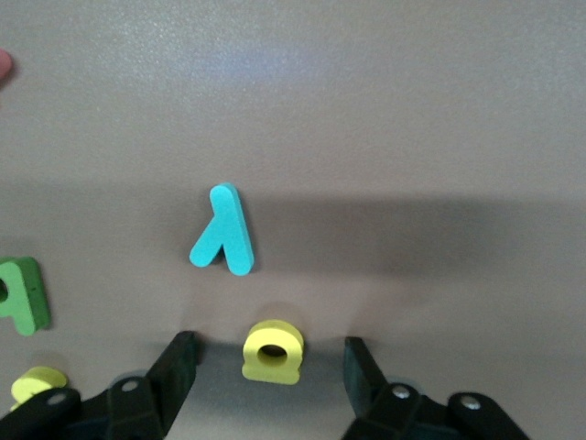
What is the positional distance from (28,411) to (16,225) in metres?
0.080

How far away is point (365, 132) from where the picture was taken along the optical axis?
129mm

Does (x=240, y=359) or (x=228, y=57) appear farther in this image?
(x=240, y=359)

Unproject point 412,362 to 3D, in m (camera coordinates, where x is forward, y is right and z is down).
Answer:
(0.149, 0.050, 0.060)

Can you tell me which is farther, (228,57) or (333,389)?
(333,389)

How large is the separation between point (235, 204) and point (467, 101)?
9.1 cm

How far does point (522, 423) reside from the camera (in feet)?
0.501

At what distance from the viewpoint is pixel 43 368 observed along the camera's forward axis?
158 millimetres

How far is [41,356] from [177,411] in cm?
7.3

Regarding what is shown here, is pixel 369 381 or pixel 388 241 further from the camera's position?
pixel 388 241

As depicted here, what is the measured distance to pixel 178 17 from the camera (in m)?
0.123

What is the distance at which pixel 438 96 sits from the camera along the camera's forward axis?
0.125 meters

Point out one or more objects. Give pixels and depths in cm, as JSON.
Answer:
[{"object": "dark green letter", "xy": [19, 292], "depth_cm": 14.2}, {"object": "yellow loop-and-stem letter", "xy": [272, 350], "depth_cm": 15.1}]

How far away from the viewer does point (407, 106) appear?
0.126 m

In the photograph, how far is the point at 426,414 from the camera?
0.345 feet

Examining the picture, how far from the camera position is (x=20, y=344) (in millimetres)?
157

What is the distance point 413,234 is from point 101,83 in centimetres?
13.0

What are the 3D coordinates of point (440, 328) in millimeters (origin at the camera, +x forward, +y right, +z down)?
(145, 60, 44)
